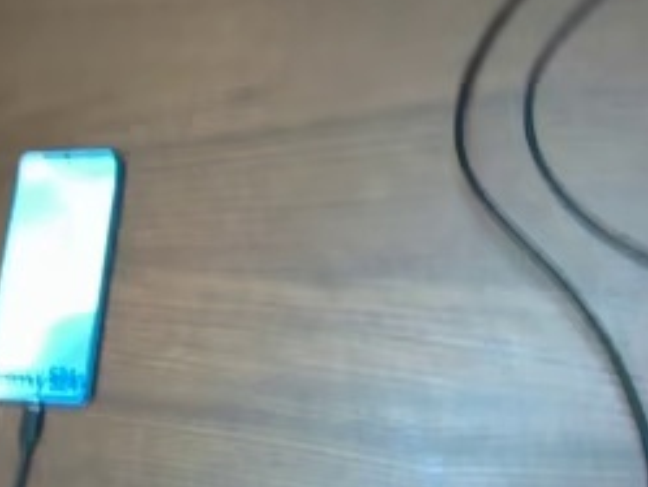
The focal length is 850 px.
the phone at (71, 180) length: 6 inches
range to the phone at (71, 180): 21 inches
